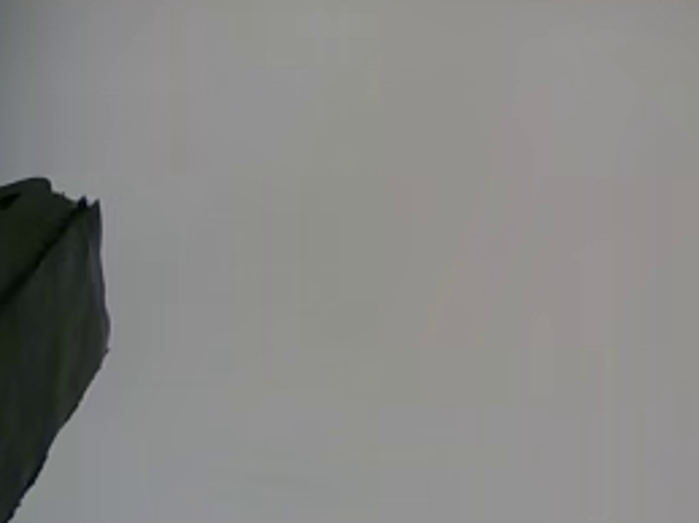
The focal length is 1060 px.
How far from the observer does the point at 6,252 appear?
0.351 feet

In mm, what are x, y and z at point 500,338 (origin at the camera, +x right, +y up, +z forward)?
(45, -23, 318)

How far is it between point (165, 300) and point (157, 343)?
0.012 m

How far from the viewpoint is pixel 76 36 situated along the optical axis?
328 mm

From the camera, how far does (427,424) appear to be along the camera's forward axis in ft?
1.042

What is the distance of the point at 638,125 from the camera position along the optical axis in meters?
0.320

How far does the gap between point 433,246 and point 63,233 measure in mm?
215

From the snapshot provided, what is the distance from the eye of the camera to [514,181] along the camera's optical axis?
0.320 meters

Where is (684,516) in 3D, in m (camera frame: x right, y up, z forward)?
(0.099, -0.076, 0.313)

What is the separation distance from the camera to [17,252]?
0.351ft

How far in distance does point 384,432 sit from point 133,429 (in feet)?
0.230

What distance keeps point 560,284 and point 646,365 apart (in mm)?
36

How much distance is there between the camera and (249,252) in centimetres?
32.2

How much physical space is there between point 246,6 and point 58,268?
229mm

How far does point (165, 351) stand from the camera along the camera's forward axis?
322 millimetres

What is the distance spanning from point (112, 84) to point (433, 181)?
0.326ft

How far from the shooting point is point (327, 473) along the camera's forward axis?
0.318 m

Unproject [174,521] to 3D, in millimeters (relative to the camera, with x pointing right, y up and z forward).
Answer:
(-47, -71, 319)
